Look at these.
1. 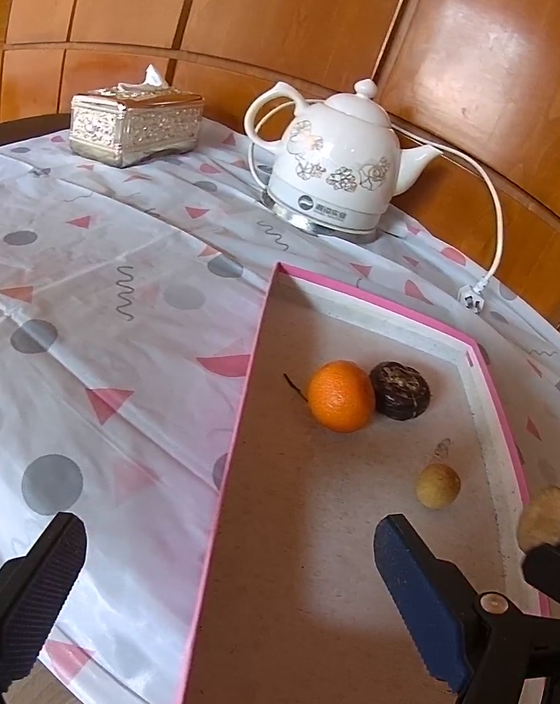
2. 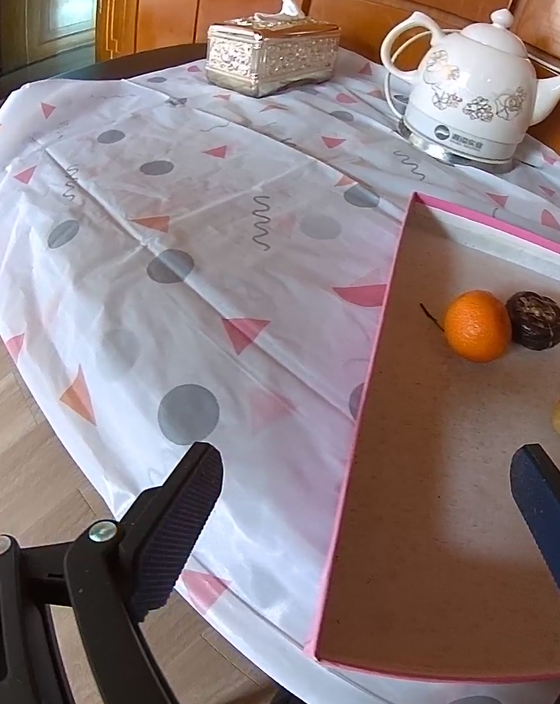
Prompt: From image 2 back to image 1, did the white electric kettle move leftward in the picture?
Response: Yes

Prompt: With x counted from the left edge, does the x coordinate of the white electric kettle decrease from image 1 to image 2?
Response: No

